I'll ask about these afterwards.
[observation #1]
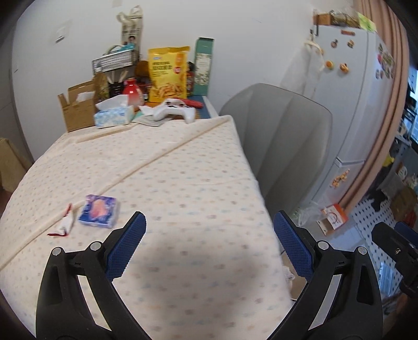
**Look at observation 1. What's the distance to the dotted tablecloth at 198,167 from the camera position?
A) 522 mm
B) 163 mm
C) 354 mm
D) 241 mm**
C

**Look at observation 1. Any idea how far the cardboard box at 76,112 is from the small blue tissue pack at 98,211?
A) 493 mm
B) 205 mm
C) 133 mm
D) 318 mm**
A

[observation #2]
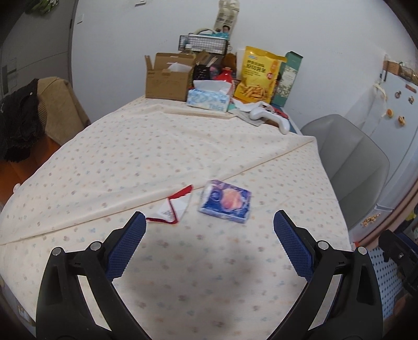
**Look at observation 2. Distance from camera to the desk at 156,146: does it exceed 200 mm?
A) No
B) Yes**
B

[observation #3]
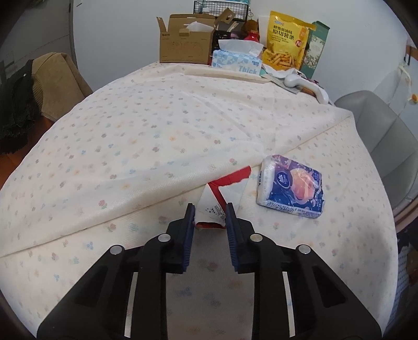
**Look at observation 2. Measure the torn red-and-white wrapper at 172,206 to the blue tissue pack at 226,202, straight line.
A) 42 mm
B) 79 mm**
B

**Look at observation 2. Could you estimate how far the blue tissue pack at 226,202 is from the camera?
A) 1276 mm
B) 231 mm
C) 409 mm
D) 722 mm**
B

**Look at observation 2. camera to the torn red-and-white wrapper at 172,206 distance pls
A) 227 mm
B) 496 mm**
A

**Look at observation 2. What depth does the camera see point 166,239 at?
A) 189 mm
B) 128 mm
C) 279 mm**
A

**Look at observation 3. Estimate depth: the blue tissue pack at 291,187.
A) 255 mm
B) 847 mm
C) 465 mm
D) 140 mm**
D

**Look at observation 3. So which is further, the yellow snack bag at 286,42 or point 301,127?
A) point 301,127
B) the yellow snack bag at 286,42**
B

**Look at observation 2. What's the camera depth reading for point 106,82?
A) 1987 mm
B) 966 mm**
B

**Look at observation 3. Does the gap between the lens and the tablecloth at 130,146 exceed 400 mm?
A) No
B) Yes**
A

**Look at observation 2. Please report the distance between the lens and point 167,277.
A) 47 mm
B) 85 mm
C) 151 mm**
C

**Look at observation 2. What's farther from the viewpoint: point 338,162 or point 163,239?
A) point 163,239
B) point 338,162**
B

